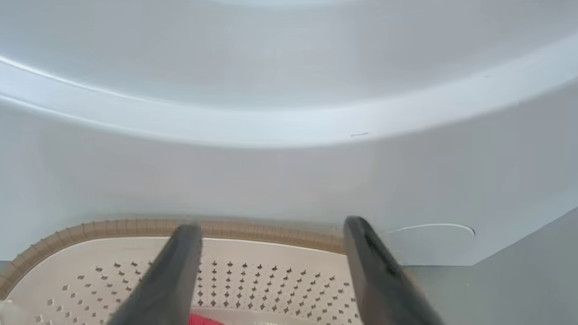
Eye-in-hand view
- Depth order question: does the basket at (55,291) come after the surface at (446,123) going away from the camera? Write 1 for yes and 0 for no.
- 1
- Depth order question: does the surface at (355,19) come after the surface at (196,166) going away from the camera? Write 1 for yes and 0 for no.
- 0
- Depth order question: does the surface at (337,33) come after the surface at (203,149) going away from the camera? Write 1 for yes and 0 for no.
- 0
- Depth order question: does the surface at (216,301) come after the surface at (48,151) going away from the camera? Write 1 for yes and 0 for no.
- 1
